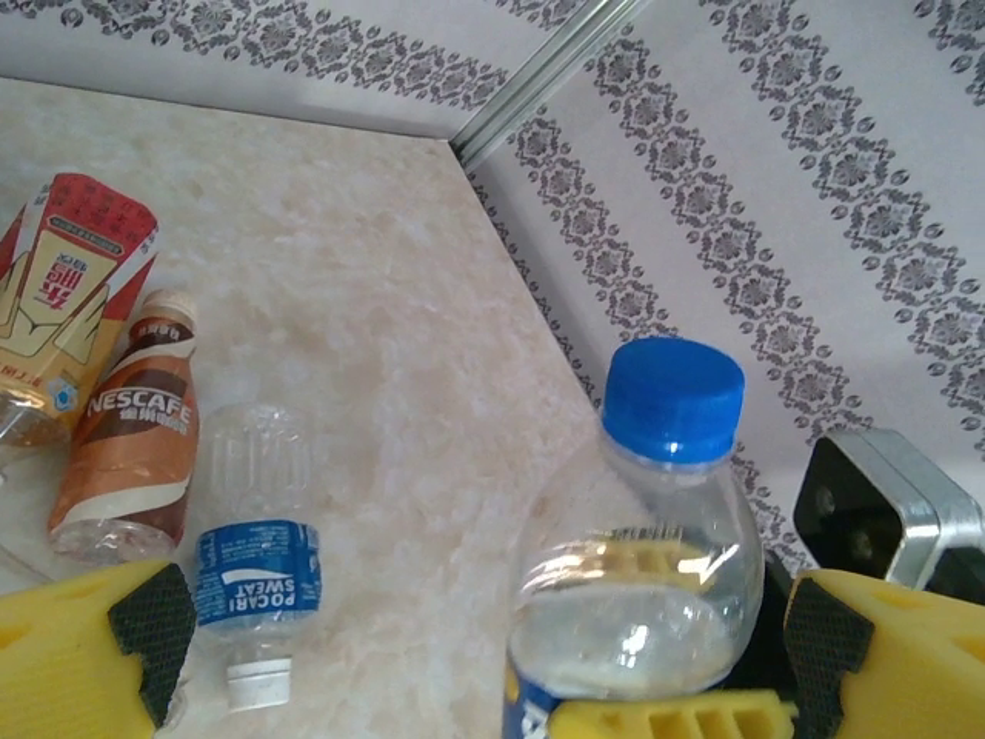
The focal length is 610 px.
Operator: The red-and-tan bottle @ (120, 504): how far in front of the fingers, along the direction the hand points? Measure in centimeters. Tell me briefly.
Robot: 14.9 cm in the pointing direction.
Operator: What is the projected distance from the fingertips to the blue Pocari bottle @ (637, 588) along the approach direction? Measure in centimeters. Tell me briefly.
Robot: 3.9 cm more.
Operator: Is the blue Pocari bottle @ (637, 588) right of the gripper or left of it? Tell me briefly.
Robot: Right, I think.
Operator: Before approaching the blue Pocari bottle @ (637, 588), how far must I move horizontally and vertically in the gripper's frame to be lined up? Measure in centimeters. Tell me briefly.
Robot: You'd move 3.6 cm right and 3.8 cm down.
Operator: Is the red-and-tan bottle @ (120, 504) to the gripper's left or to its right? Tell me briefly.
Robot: left
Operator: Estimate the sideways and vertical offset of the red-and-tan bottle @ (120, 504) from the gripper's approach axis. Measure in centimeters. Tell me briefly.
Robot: Move the gripper 16.7 cm left and 10.1 cm down.
